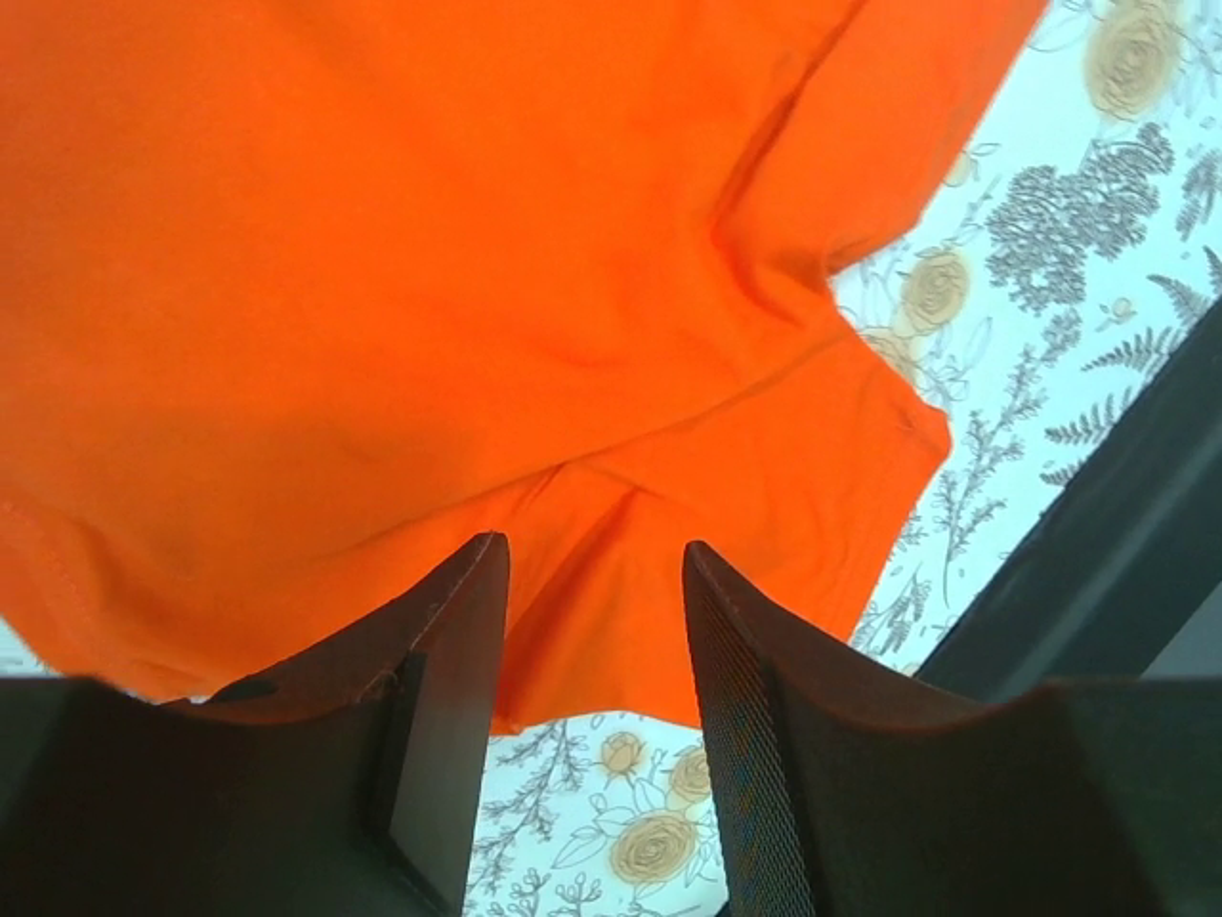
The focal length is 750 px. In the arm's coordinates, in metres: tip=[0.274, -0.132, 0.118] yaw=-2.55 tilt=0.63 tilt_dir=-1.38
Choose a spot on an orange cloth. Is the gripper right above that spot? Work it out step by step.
Orange cloth: pixel (375, 281)
Going straight down, the gripper lands at: (511, 438)
Gap right in the picture ~ -0.038 m
Gap up in the picture ~ 0.047 m
Picture right, in the arm's axes = (cos(yaw), sin(yaw)) = (cos(-2.55), sin(-2.55)) = (-0.830, -0.558)
Picture up, in the arm's axes = (-sin(yaw), cos(yaw)) = (0.558, -0.830)
Move = gap right * picture right + gap up * picture up = -0.038 * (-0.830, -0.558) + 0.047 * (0.558, -0.830) = (0.058, -0.018) m
Target = tip + move = (0.274, -0.132) + (0.058, -0.018) = (0.332, -0.150) m
Distance to move = sqrt(0.058**2 + (-0.018)**2) = 0.061 m
Lined up (within 0.02 m)? 0.061 >= 0.02, so no
